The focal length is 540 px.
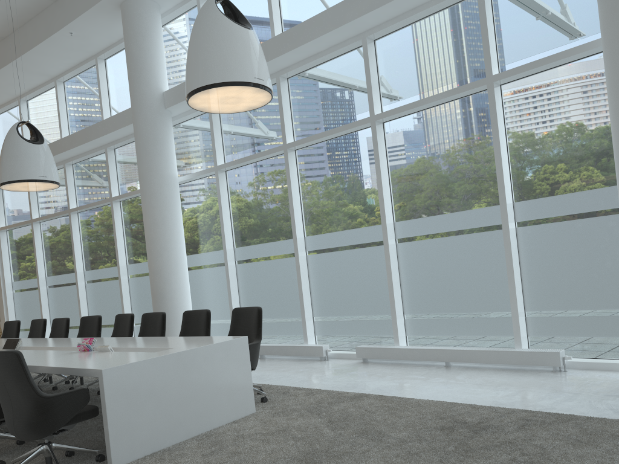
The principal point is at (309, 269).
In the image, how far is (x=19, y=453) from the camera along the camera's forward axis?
14.9ft

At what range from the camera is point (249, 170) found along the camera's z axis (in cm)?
875

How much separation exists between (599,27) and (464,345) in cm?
365

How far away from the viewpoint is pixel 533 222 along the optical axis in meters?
5.83

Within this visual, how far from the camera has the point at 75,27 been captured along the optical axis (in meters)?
9.78

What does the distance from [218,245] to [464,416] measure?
6049mm

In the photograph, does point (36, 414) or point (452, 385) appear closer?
point (36, 414)

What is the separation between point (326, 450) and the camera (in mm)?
3799

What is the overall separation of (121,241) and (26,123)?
3104mm

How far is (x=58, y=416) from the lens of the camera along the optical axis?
3772 mm

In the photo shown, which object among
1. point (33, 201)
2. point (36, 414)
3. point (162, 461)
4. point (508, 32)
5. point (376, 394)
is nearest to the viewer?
point (36, 414)

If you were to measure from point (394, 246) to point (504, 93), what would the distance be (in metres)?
2.23

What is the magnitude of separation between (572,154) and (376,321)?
3.18 meters

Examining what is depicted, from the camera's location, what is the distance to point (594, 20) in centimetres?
528

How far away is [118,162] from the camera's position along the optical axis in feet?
36.2

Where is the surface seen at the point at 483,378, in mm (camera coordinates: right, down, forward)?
(1782, 1122, 5497)

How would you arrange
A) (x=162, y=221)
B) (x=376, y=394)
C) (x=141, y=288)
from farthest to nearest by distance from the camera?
(x=141, y=288), (x=162, y=221), (x=376, y=394)

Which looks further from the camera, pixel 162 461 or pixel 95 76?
pixel 95 76

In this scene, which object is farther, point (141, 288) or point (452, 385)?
point (141, 288)

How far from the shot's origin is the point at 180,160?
9844 mm

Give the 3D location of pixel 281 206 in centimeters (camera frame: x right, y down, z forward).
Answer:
(-44, -98, 836)

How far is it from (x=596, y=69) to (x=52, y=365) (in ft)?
18.8

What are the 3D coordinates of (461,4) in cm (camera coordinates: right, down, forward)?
(176, -307, 621)
